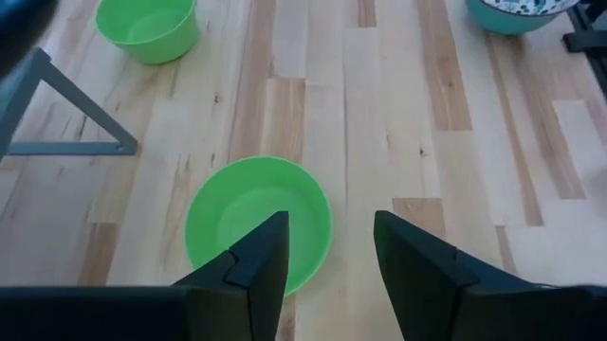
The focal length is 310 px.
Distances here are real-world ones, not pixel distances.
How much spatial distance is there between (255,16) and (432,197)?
0.32 metres

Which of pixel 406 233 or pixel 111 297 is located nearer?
pixel 111 297

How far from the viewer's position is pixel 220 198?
0.924 ft

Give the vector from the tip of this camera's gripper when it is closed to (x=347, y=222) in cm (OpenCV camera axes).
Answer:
(2.9, 2.6, 17.7)

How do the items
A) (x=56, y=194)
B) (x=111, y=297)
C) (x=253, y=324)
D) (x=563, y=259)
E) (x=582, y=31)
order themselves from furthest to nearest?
(x=582, y=31)
(x=56, y=194)
(x=563, y=259)
(x=253, y=324)
(x=111, y=297)

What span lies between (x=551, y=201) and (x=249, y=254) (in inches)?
12.62

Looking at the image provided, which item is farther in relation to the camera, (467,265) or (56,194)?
(56,194)

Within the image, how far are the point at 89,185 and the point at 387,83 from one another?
0.34 m

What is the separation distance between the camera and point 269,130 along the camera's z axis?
1.091ft

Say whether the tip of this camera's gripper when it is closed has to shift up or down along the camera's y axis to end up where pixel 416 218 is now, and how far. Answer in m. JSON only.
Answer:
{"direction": "down", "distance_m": 0.022}

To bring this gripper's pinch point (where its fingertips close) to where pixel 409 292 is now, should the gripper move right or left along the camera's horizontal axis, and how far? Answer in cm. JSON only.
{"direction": "right", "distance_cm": 1.7}

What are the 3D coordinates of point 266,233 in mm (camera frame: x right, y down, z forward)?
(-11, 17, 86)

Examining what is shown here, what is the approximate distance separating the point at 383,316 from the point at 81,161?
0.34 m

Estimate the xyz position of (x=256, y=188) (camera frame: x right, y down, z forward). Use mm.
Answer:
(-47, 14, 298)

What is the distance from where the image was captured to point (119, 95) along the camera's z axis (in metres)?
0.36

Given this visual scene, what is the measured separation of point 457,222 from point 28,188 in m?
0.43

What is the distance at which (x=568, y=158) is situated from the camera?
0.30 meters

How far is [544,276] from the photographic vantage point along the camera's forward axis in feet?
0.84

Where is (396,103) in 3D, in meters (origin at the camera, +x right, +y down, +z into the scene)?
(0.100, -0.077, 0.336)

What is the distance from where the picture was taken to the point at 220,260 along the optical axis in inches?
2.75

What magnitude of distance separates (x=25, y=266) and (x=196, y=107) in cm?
22.5

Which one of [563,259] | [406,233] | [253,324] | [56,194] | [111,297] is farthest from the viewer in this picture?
[56,194]

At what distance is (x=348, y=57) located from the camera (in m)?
0.37

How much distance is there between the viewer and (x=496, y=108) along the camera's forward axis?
32.6 cm

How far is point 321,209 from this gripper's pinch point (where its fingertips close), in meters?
0.15

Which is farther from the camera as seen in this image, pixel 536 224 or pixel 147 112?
pixel 147 112

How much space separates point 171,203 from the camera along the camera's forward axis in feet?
1.00
